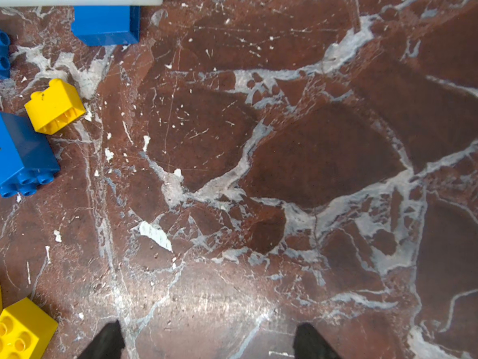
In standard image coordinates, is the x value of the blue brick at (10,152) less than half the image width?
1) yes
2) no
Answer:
1
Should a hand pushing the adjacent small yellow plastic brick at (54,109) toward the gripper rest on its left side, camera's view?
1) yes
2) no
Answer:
1
